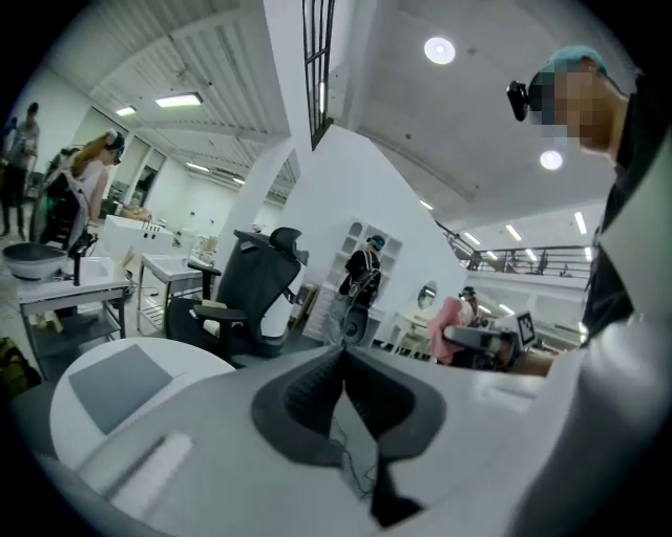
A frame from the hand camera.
Please identify which of pixel (399, 208) and pixel (406, 154) is nearest the camera.
=> Pixel (399, 208)
Of pixel (351, 212) and pixel (251, 252), which sits deeper in the scene?
=> Pixel (351, 212)
whether pixel (320, 262) is farther from the viewer than pixel (363, 260)
Reply YES or NO.
=> YES
How far is pixel (462, 149) from where the picture was taken?
=> ~3.65m
How much distance lies between pixel (351, 212) and pixel (406, 154), point to point?
=> ~4.94m
Quick check: how far is pixel (399, 208) from pixel (462, 149)?
=> ~4.04m
Pixel (363, 260) and pixel (320, 262): distance?
=> ~0.90m
